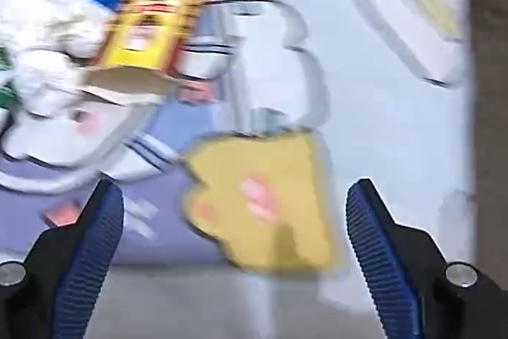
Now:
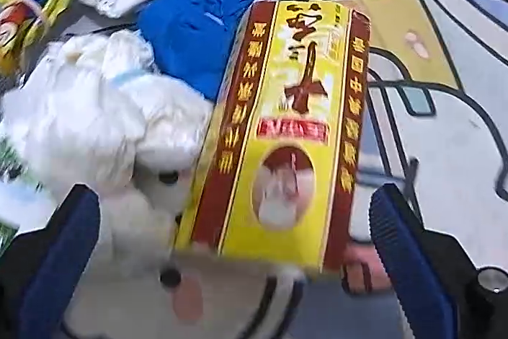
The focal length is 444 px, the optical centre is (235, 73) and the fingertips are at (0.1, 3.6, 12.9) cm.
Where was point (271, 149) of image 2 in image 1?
[139, 18]
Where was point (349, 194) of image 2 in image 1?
[185, 41]
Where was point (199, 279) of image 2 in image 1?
[95, 112]
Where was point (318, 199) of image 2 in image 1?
[162, 38]
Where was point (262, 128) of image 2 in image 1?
[136, 10]
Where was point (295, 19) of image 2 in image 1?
out of view
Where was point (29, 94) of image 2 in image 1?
out of view
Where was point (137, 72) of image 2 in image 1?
out of view
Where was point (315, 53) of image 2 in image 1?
out of view
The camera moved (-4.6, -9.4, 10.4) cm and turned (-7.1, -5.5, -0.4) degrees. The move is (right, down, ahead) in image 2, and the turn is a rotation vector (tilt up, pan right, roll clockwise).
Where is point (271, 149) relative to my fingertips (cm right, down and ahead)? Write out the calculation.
Match in image 1: (139, 18)
Lens distortion: small
Corrected for the turn = (139, 18) rotated by (7.1, 5.5, 0.4) degrees = (182, -38)
Disparity in y = -38 - 149 = -187 px
Pixels from centre = -38 - 73 = -111 px
Depth = (focal length * move down - pixels from centre * move ahead) / disparity = (444 * (-9.4) - (-111) * 10.4) / (-187) = (-4173.6 - (-1154.4)) / (-187) = -3019.2 / (-187) = 16.1 cm
Right of the camera = (x - centre x) * depth / focal length = (271 - 235) * 16.1 / 444 = 1.3 cm
Down from the camera = (y - centre y) * depth / focal length = (149 - 73) * 16.1 / 444 = 2.8 cm
Offset = (right, down, depth) - fingertips = (1.3, 2.8, 16.1) - (0.1, 3.6, 12.9) = (1.2, -0.8, 3.2) cm
Would the fingertips close on that exact spot? no
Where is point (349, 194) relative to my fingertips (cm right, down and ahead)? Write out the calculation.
Match in image 1: (185, 41)
Lens distortion: small
Corrected for the turn = (185, 41) rotated by (7.1, 5.5, 0.4) degrees = (228, -15)
Disparity in y = -15 - 194 = -209 px
Pixels from centre = -15 - 73 = -88 px
Depth = (focal length * move down - pixels from centre * move ahead) / disparity = (444 * (-9.4) - (-88) * 10.4) / (-209) = (-4173.6 - (-915.2)) / (-209) = -3258.4 / (-209) = 15.6 cm
Right of the camera ~ 4.2 cm
Down from the camera ~ 4.5 cm
Offset = (right, down, depth) - fingertips = (4.2, 4.5, 15.6) - (0.1, 3.6, 12.9) = (4.1, 0.9, 2.7) cm
Would the fingertips close on that exact spot? no
